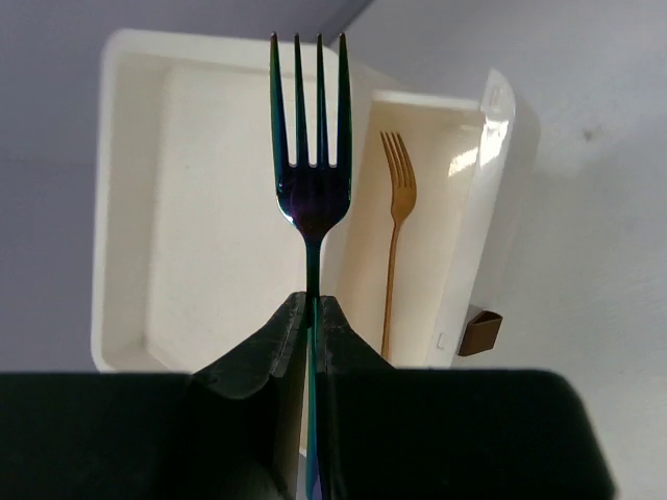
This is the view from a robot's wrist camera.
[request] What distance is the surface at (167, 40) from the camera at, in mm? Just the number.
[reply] 275
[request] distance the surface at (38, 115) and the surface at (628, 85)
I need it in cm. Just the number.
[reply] 59.3
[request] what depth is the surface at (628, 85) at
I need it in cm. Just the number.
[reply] 34.2
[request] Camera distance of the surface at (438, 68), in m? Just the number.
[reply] 0.438
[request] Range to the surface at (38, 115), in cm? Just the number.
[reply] 45.2
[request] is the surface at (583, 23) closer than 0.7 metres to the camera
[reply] Yes.
